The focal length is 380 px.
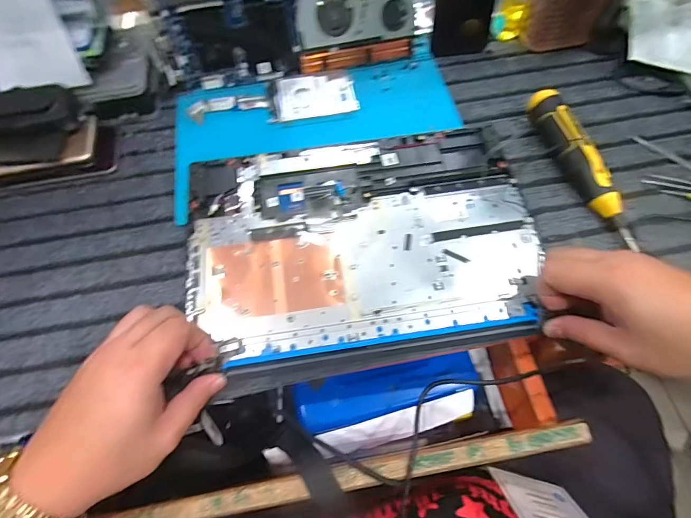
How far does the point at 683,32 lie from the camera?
508mm

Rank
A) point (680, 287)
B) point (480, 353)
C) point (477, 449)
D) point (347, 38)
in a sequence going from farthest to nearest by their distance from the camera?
point (347, 38)
point (480, 353)
point (477, 449)
point (680, 287)

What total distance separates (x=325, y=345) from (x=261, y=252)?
0.116 meters

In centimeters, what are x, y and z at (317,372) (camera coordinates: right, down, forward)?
(-2.6, 10.3, 34.6)

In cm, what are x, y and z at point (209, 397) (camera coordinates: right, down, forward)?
(-11.3, 11.5, 31.6)

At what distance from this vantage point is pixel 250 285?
0.371 meters

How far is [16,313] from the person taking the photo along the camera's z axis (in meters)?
0.383

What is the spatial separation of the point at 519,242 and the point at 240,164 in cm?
31.3

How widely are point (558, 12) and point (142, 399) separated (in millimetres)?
620

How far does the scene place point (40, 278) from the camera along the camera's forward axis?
39.7cm

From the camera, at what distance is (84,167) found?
44.5 cm

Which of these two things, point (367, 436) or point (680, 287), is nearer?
point (680, 287)

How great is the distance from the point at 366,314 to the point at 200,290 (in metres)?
0.162

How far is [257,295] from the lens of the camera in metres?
0.367

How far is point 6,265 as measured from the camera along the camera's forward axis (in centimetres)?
40.7

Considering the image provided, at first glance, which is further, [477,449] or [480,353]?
[480,353]

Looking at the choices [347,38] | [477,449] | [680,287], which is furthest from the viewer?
[347,38]

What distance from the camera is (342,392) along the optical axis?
39.5cm

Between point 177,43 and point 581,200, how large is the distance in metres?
0.508

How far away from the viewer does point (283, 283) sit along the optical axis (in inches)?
14.63

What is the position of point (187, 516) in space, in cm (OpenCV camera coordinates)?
(-12.6, 20.5, 30.3)

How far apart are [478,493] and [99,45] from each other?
2.075ft

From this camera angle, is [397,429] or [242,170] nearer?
[397,429]
